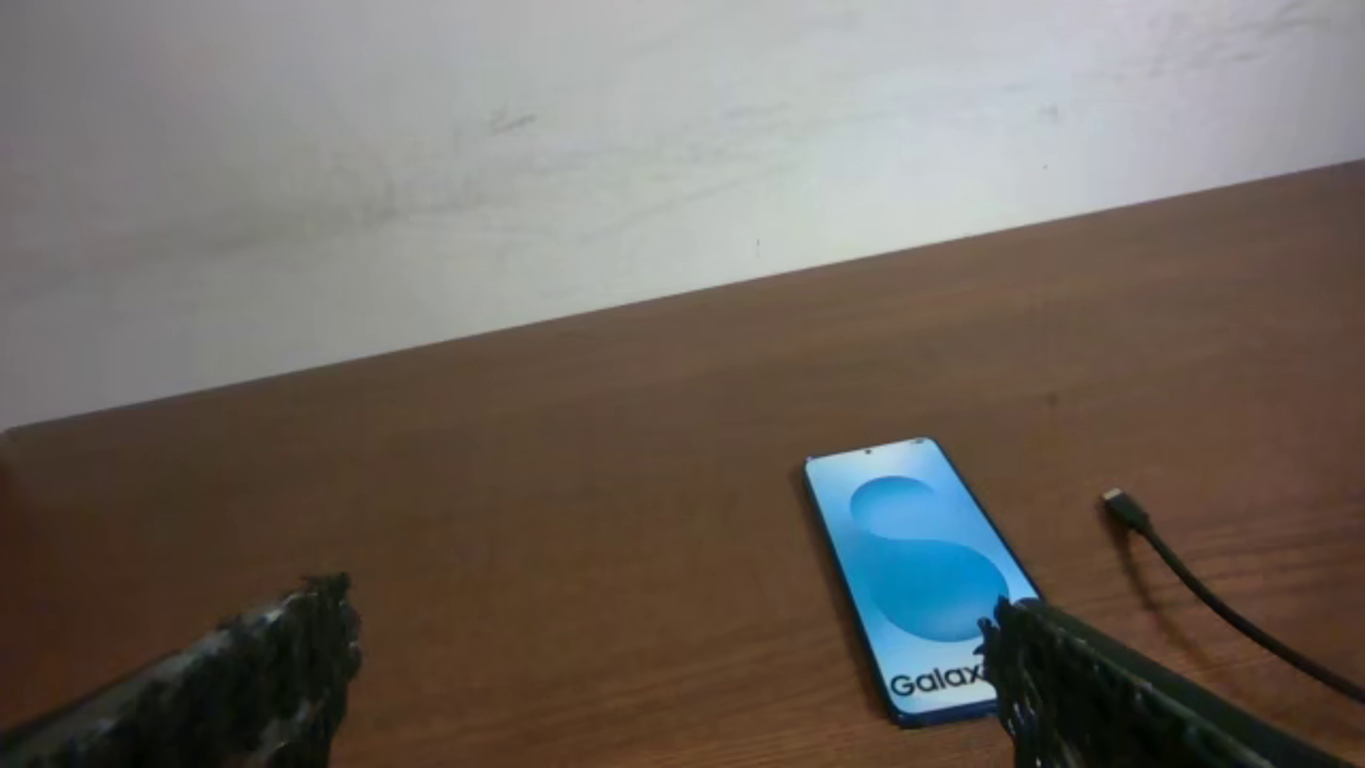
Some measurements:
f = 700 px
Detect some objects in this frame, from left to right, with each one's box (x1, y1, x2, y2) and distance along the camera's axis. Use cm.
- blue smartphone: [804, 437, 1039, 727], 30.9 cm
- black USB cable: [1101, 489, 1365, 704], 32.2 cm

